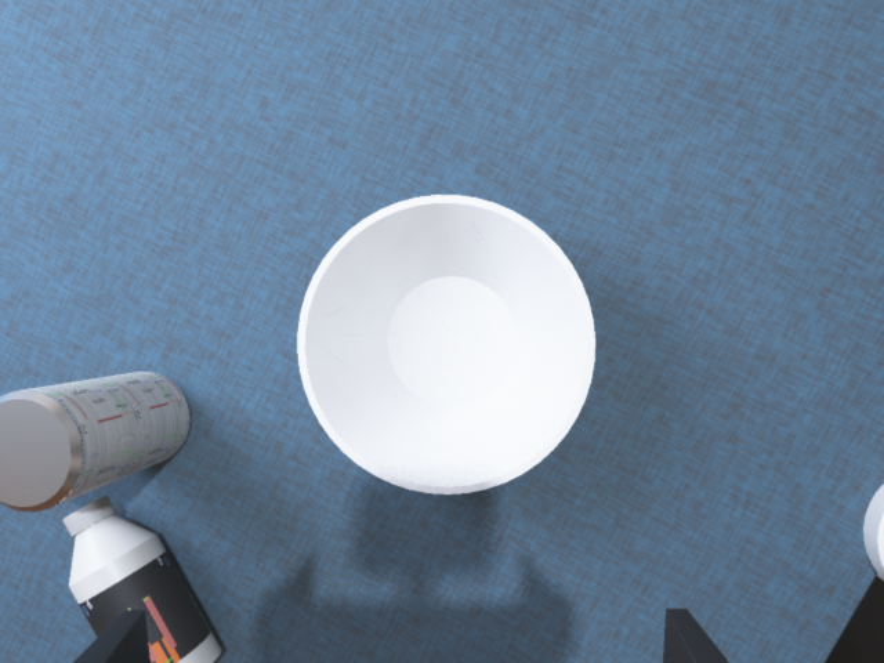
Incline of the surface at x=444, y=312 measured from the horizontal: 0°
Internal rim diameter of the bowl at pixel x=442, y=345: 0.17 m
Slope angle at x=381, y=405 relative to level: 51°
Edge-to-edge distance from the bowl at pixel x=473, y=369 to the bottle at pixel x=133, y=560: 0.15 m
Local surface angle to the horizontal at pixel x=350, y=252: 51°
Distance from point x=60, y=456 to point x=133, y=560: 0.11 m
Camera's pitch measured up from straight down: 7°
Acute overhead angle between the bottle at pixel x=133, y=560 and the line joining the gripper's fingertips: 60°
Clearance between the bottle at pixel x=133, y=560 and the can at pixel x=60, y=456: 0.02 m
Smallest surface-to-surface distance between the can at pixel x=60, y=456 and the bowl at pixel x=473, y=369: 0.10 m
